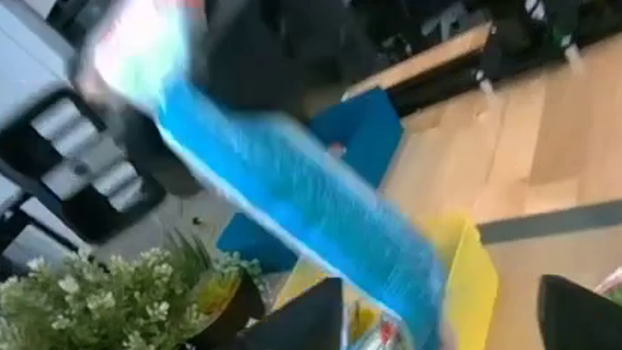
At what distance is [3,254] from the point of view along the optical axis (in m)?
3.84

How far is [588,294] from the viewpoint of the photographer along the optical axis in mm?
83

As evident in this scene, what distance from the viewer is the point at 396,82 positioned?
0.80m

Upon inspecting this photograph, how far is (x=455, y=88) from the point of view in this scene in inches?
25.18

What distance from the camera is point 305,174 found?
0.338 ft

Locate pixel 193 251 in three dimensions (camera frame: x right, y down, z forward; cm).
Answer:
(-13.3, 8.9, 58.3)

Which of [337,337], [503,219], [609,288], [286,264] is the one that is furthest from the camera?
[286,264]

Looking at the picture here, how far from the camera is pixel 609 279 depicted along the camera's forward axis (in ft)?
0.95

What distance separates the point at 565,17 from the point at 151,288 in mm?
522

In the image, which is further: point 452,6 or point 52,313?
point 452,6

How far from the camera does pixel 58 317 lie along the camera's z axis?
0.44m

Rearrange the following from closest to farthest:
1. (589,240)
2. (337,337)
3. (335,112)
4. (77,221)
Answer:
(337,337) → (77,221) → (589,240) → (335,112)

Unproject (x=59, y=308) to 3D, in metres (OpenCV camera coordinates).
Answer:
(-0.216, 0.117, 0.449)

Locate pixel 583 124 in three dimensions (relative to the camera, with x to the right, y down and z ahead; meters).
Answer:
(0.255, -0.048, 0.430)

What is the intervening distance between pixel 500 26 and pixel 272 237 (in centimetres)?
35.7

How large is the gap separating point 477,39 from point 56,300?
601mm

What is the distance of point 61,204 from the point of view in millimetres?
199

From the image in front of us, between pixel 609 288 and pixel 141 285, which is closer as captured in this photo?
pixel 609 288

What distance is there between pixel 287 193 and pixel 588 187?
0.36 m

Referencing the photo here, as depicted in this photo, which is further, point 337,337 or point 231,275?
point 231,275

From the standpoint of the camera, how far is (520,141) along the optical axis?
48.1 centimetres

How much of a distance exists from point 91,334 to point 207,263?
0.536ft

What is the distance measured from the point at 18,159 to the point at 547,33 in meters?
0.53
